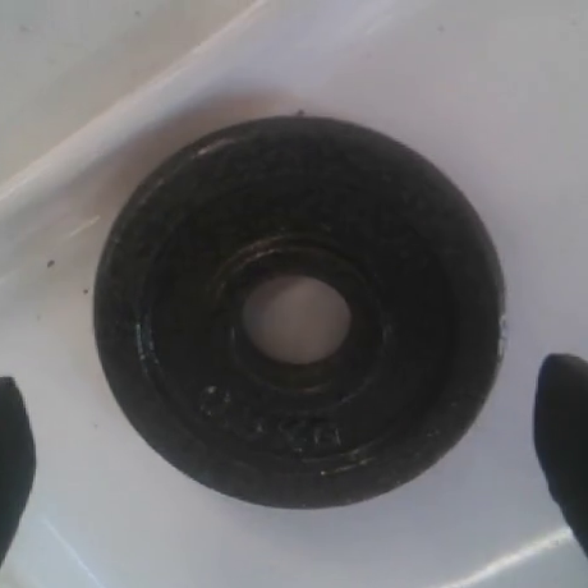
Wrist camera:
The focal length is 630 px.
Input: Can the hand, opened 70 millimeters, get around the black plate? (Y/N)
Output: N.
